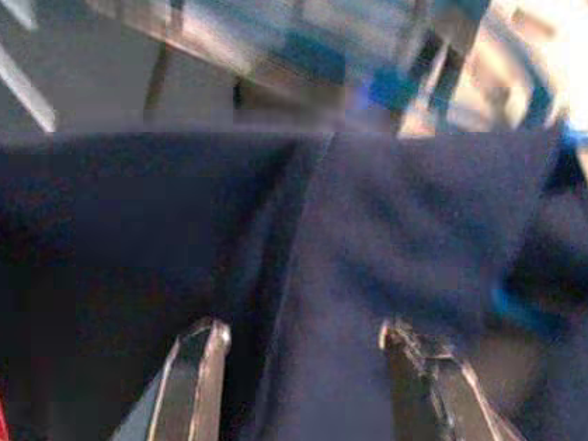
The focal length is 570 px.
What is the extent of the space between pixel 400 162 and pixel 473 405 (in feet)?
0.174

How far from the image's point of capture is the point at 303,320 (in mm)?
111

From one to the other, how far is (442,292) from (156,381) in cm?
6.1

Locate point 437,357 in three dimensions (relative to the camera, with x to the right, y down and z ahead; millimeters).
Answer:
(21, 21, 85)

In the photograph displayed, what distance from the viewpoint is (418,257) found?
11.3cm

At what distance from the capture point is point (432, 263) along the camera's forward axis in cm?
11.3

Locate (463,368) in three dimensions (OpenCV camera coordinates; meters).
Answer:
(0.025, 0.022, 0.082)

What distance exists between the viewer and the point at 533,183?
0.397 ft

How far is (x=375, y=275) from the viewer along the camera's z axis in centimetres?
11.1

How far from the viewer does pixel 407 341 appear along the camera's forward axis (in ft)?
0.302

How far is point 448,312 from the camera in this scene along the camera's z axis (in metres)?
0.114

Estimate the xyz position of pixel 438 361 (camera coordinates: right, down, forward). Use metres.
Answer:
(0.021, 0.021, 0.084)

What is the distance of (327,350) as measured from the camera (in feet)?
0.365

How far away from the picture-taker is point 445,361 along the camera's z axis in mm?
84
